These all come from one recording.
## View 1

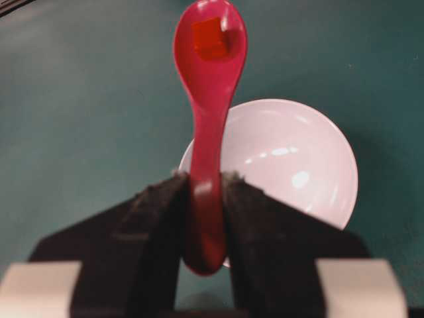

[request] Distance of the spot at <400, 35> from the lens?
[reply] ~439 mm
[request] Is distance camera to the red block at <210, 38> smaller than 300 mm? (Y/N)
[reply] Y
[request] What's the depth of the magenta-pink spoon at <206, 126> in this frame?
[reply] ~154 mm
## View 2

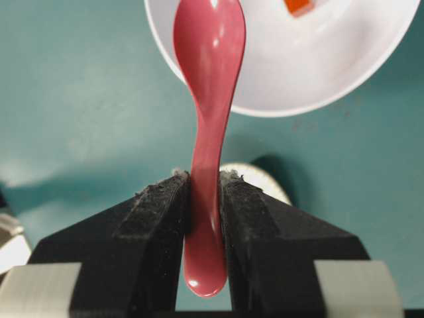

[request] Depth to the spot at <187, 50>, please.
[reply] ~163 mm
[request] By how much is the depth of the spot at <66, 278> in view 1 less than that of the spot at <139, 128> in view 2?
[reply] 282 mm
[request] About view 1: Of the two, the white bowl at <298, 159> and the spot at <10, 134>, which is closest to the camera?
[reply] The white bowl at <298, 159>
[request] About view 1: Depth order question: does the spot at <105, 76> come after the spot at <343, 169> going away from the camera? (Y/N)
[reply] Y
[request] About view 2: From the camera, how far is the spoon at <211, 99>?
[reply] ~156 mm
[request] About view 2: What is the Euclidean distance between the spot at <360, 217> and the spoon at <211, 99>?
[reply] ~192 mm
